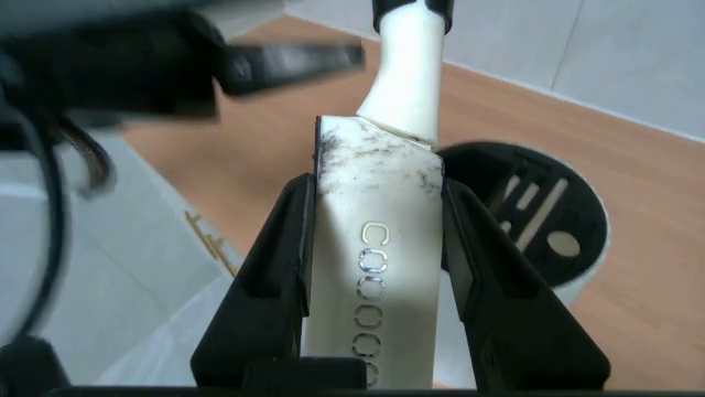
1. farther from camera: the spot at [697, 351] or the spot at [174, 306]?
The spot at [174, 306].
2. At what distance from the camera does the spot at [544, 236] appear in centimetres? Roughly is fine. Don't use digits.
Twenty-five centimetres.
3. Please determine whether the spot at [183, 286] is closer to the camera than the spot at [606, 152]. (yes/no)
No.
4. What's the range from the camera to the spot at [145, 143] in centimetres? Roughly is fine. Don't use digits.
Seventy-seven centimetres.
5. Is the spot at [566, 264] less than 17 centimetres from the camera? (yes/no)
No.
